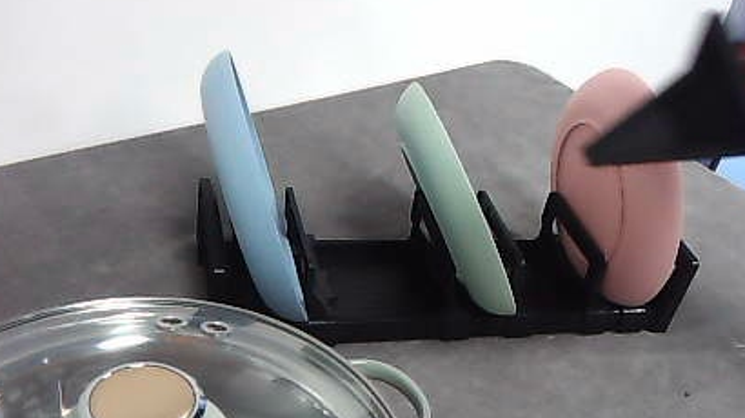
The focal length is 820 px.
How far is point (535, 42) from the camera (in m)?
1.244
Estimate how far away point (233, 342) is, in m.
0.438
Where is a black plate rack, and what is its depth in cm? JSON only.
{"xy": [371, 289], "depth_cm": 71.0}
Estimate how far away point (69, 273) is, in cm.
65.7
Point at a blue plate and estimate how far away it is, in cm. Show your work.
Position in the image: (238, 157)
Edge pixels: (223, 198), (272, 183)
Size in pixels = √((272 − 223)² + (198 − 183)²) = 51 px
Physical size ≈ 3.3 cm
Depth = focal length × physical size ÷ size in pixels = 820 × 3.3 ÷ 51 = 53.1 cm
